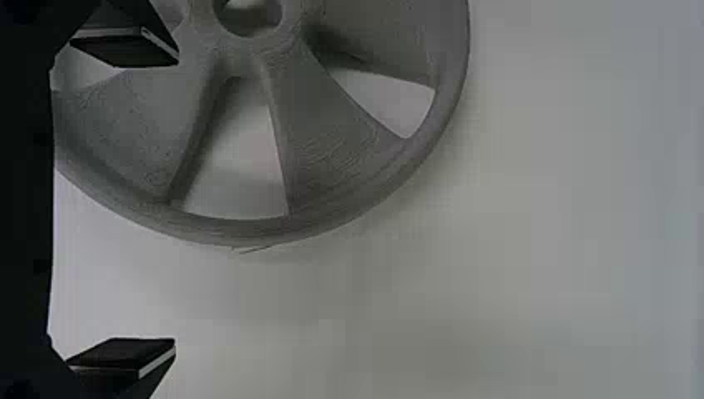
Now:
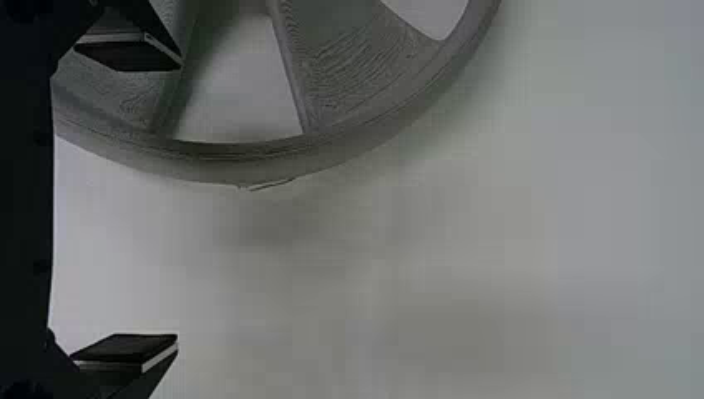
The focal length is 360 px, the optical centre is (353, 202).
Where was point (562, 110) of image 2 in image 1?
[505, 192]
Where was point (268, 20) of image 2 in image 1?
[266, 108]
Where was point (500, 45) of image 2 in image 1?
[457, 136]
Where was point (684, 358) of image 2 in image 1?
out of view
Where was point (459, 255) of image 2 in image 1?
[412, 310]
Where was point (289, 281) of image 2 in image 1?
[272, 326]
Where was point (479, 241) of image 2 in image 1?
[429, 300]
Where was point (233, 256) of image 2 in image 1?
[228, 304]
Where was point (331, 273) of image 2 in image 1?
[306, 321]
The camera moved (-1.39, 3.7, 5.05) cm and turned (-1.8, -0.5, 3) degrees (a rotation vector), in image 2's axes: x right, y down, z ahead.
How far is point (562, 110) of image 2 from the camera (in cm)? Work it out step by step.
Match in image 1: (505, 192)
Lens distortion: small
Without the rotation = (505, 192) rotated by (1.8, 0.5, -3) degrees = (508, 173)
Shift in y = 173 - 110 = 63 px
Pixels from centre = 173 - 202 = -29 px
Depth = (focal length * move down - pixels from centre * move ahead) / shift = (360 * 3.7 - (-29) * 5.05) / 63 = (1332 - (-146.45)) / 63 = 1478.45 / 63 = 23.5 cm
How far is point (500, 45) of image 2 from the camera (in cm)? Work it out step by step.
Match in image 1: (457, 136)
Lens distortion: small
Without the rotation = (457, 136) rotated by (1.8, 0.5, -3) degrees = (457, 119)
Shift in y = 119 - 45 = 74 px
Pixels from centre = 119 - 202 = -83 px
Depth = (focal length * move down - pixels from centre * move ahead) / shift = (360 * 3.7 - (-83) * 5.05) / 74 = (1332 - (-419.15)) / 74 = 1751.15 / 74 = 23.7 cm
